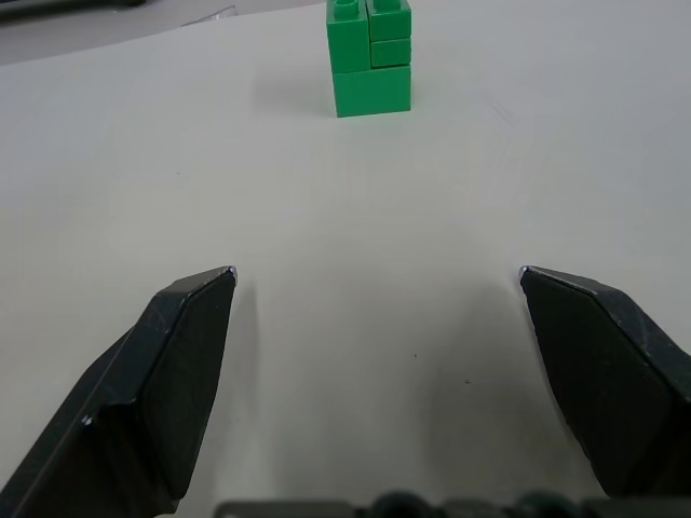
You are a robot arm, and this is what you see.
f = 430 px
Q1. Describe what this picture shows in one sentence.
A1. A black two-jaw gripper is held open over a white surface, with a small stack of green toy bricks standing ahead of it.

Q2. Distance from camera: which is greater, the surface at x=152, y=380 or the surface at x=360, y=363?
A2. the surface at x=360, y=363

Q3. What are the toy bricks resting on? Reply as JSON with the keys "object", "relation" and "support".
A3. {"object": "green toy bricks", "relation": "on", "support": "white surface"}

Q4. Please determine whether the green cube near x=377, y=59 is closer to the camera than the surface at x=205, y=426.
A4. no

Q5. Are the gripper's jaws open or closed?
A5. The gripper's jaws are open.

